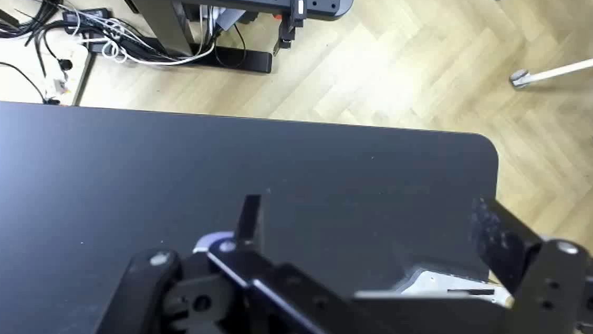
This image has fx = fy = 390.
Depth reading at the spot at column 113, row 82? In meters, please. 1.37 metres.
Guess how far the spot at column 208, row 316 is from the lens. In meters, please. 0.11 metres.
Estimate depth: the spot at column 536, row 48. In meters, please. 1.63 metres.
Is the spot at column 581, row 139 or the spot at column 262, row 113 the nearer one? The spot at column 262, row 113.
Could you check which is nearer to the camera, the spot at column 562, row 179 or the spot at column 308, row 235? The spot at column 308, row 235.
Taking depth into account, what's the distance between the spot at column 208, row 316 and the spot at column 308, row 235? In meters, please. 0.57 metres.
